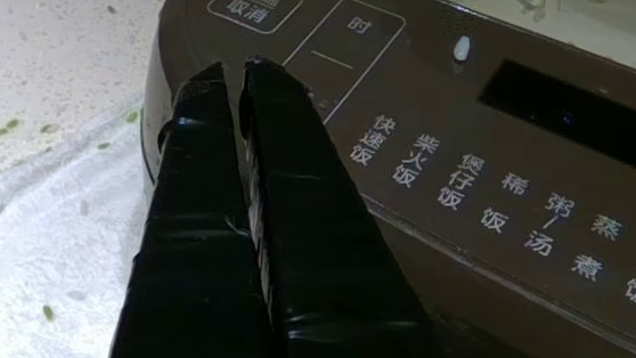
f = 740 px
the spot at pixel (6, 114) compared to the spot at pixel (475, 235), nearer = the spot at pixel (475, 235)
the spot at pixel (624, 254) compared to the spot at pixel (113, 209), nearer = the spot at pixel (624, 254)
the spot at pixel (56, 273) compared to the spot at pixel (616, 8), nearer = the spot at pixel (56, 273)
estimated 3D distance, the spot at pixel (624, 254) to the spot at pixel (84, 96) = 35.6 centimetres
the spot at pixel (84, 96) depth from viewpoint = 44.1 centimetres
